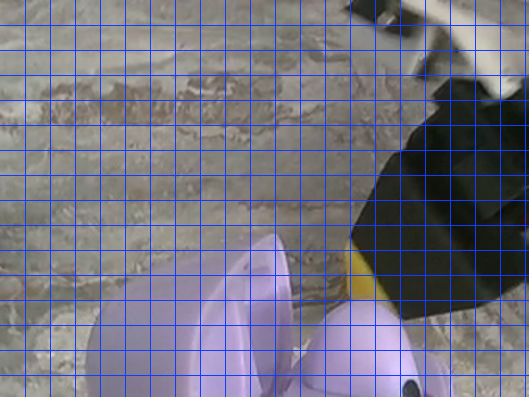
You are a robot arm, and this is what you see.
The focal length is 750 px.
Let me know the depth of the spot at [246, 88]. Somewhere near 387 millimeters.
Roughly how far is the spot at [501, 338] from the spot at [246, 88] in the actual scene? Looks like 175 millimeters.
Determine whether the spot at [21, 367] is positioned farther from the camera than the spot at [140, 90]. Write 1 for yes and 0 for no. 0
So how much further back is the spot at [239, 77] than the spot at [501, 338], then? It's 62 millimeters farther away.
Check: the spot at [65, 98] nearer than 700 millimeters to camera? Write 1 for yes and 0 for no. 1
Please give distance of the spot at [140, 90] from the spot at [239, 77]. Roughly 52 millimeters in a straight line.
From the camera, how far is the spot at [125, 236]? Looks like 315 millimeters.
